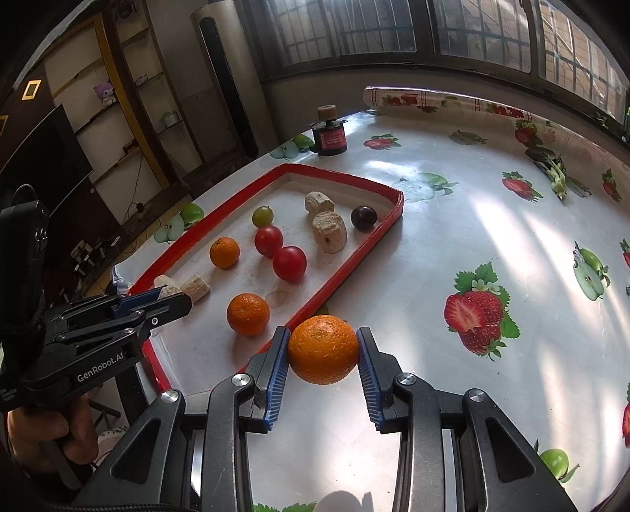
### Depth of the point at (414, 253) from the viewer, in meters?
The depth is 0.227 meters.

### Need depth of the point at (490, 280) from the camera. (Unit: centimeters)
18.8 centimeters, roughly.

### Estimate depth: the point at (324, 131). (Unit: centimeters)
The point at (324, 131) sits about 37.2 centimeters away.

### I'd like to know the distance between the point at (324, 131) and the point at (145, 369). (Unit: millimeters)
Just about 429 millimeters.

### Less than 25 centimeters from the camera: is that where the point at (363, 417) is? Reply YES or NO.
YES

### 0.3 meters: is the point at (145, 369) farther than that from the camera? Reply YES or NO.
NO

